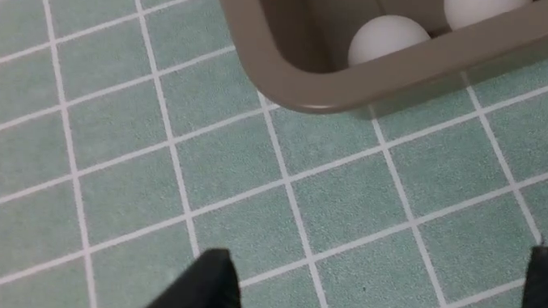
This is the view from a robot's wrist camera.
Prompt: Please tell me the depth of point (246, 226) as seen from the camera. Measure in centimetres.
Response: 33.2

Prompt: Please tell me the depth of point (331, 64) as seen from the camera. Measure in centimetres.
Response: 34.8

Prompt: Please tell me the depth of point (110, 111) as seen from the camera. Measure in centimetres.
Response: 37.1

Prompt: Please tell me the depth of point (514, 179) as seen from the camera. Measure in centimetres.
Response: 31.2

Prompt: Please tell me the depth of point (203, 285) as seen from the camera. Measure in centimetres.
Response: 10.3

